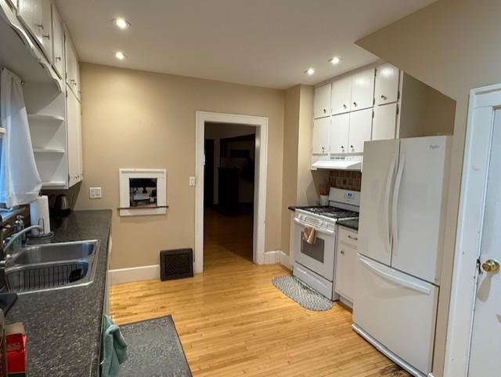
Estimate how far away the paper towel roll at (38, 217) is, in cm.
219.9
